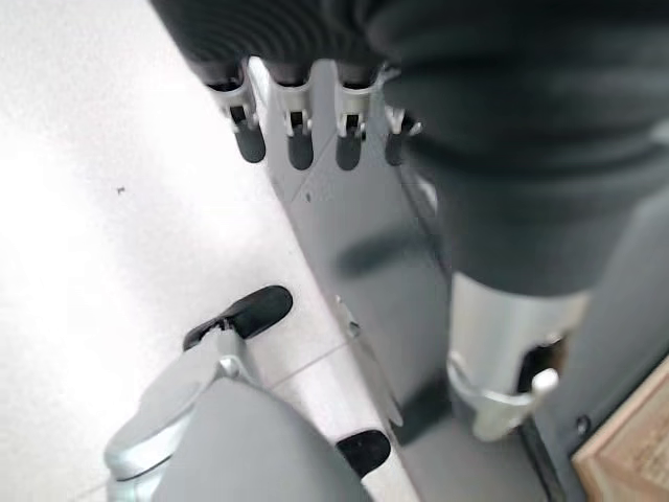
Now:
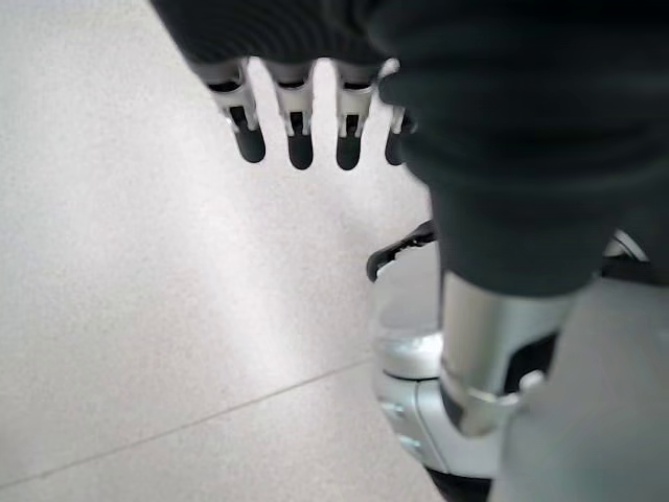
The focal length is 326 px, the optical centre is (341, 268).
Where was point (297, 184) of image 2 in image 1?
[108, 272]
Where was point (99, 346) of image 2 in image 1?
out of view
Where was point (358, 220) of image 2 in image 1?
[176, 303]
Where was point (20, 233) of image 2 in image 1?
out of view
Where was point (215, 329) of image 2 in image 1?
[9, 436]
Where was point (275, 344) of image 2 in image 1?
[86, 440]
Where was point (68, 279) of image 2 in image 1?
out of view
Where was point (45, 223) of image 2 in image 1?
out of view
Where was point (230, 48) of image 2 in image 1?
on the gripper
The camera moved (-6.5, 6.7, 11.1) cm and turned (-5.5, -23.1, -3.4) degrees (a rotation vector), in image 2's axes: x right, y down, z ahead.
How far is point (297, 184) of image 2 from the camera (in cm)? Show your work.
Match in image 1: (108, 272)
Lens distortion: small
Without the rotation = (108, 272) rotated by (5.5, 23.1, 3.4) degrees = (269, 234)
Shift in y = 234 - 184 = 50 px
Pixels from centre = 234 - 268 = -34 px
Depth = (focal length * move down - pixels from centre * move ahead) / shift = (326 * 6.7 - (-34) * 11.1) / 50 = (2184.2 - (-377.4)) / 50 = 2561.6 / 50 = 51.2 cm
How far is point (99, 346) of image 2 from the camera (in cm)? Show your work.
Match in image 1: out of view, so can't triangulate
Depth by eye ≈ 53.9 cm
